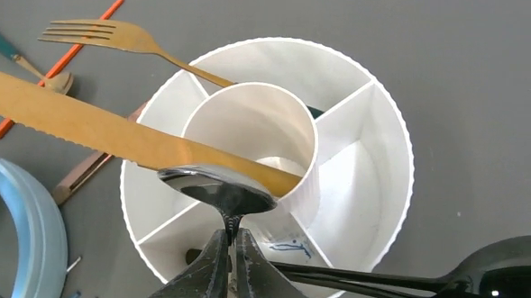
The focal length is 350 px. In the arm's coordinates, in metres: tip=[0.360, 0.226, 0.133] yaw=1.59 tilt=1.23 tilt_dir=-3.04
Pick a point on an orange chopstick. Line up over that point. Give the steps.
Orange chopstick: at (119, 2)
Going straight down, the gripper lands at: (233, 237)
Gap right in the image ≈ -0.145 m
Gap up in the image ≈ 0.269 m
Image right, in the arm's axes = (cos(yaw), sin(yaw)) = (cos(1.59), sin(1.59)) = (-0.019, 1.000)
Image up, in the arm's axes = (-sin(yaw), cos(yaw)) = (-1.000, -0.019)
Move = gap right × image right + gap up × image up = -0.145 × (-0.019, 1.000) + 0.269 × (-1.000, -0.019) = (-0.266, -0.150) m
Target = tip + move = (0.360, 0.226) + (-0.266, -0.150) = (0.094, 0.076) m
Distance to move = √((-0.266)² + (-0.150)²) = 0.305 m
Lined up before moving (within 0.02 m)? 0.305 ≥ 0.02, so no
